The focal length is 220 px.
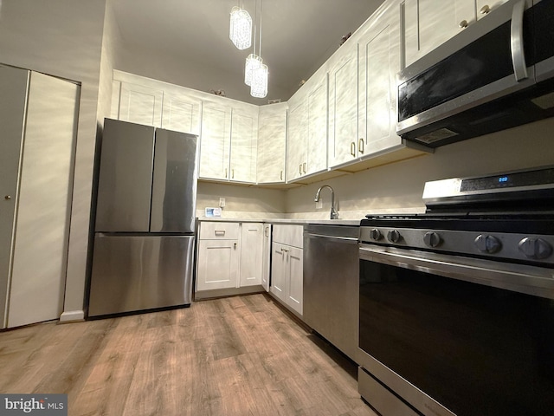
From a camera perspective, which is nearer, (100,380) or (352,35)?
(100,380)

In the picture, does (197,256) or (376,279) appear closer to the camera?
(376,279)

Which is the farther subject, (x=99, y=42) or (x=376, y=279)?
(x=99, y=42)

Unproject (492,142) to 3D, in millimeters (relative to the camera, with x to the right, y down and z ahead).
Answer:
(1186, -360, 1233)

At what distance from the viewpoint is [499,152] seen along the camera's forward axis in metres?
1.20

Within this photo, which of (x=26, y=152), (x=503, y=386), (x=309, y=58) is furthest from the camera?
(x=309, y=58)

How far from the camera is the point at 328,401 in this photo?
107 cm

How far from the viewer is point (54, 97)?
6.12 ft

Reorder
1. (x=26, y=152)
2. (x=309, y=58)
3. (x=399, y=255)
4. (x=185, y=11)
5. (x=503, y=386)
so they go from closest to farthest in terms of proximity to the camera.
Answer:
(x=503, y=386)
(x=399, y=255)
(x=26, y=152)
(x=185, y=11)
(x=309, y=58)

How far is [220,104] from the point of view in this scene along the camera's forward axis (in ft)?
9.23

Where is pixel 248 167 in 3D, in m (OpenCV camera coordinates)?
(-0.38, -0.53, 2.96)

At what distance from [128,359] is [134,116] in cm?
228

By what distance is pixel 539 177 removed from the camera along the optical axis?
0.90 m

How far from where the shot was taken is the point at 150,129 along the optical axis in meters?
2.12

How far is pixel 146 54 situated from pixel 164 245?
2.53 metres

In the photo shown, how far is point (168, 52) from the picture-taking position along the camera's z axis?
9.52ft

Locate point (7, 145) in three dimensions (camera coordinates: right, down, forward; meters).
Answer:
(-2.05, -0.48, 1.70)

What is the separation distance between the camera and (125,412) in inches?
38.5

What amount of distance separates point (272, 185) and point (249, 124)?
2.81 ft

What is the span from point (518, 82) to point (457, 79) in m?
0.25

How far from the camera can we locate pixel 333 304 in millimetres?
1361

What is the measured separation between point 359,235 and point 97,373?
161cm

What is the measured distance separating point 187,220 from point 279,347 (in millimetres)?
1422
